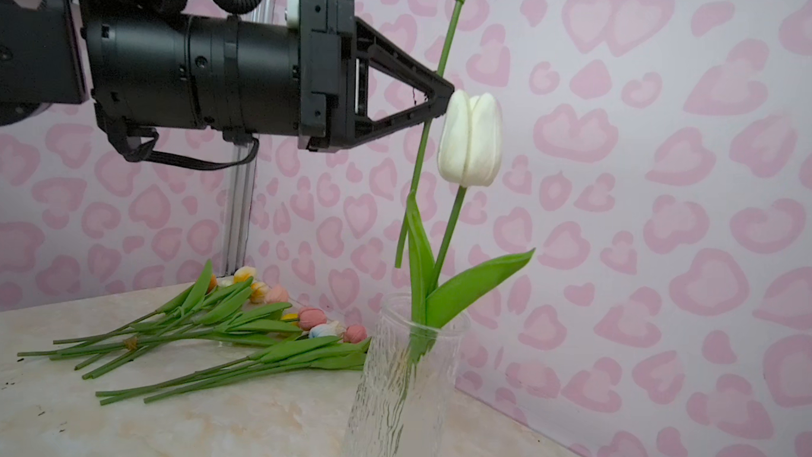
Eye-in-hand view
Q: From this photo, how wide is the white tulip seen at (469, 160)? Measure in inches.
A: 1.2 in
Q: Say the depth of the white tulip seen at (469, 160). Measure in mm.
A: 209 mm
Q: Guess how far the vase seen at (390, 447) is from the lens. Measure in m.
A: 0.284 m
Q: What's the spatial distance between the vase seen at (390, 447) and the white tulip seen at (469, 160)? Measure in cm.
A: 19.0 cm
